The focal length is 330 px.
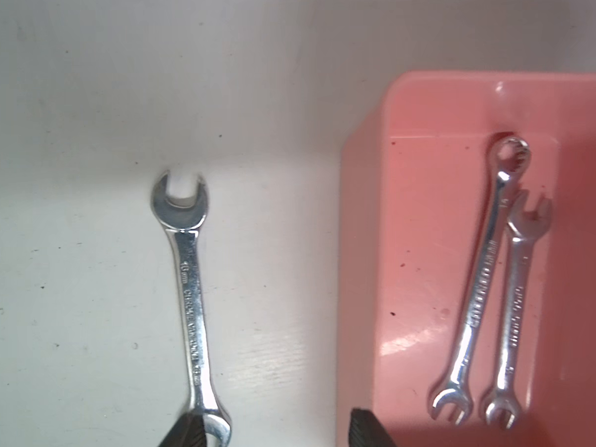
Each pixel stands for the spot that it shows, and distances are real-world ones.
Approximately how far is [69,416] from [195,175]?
16.6 cm

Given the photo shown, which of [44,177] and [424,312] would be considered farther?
[424,312]

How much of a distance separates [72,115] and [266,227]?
0.407 ft

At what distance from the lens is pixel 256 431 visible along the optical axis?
217 mm

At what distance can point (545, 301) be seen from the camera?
227 millimetres

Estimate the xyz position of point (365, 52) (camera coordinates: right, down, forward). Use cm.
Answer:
(3.8, -9.3, 19.9)

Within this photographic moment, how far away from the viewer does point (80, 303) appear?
0.19 metres

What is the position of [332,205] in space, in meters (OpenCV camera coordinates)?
(0.020, -0.010, 0.206)

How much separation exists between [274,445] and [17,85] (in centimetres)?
25.8

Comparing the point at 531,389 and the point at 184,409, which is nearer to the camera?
the point at 184,409

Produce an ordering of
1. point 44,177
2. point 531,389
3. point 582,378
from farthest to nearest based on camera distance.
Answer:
point 531,389 > point 582,378 > point 44,177

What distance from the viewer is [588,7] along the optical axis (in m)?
0.21

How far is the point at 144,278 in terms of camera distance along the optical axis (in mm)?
197

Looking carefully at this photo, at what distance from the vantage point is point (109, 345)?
0.651ft

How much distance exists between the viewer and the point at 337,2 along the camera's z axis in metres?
0.20

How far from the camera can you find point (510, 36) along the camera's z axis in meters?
0.21

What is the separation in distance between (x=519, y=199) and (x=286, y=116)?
5.98 inches
